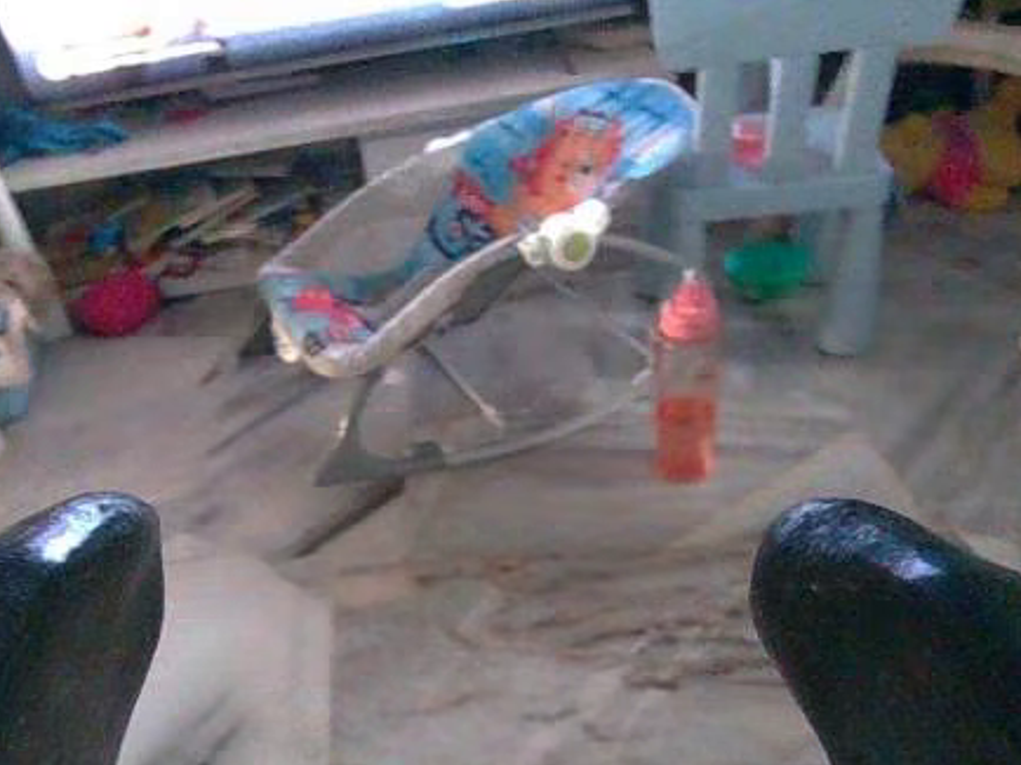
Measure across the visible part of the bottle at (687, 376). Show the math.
True span ≈ 7.7 cm
Edges: (652, 376), (718, 376)
Span in the image = 718 - 652 = 66 px
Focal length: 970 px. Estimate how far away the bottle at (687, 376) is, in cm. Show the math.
Distance from the camera = focal length * true span / span in the image = 970 * 7.7 / 66 = 113.2 cm
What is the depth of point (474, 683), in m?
1.05
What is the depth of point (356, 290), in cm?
143.9
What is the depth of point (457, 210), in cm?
146.9
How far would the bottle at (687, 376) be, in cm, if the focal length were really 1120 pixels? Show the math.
Distance from the camera = focal length * true span / span in the image = 1120 * 7.7 / 66 = 130.7 cm
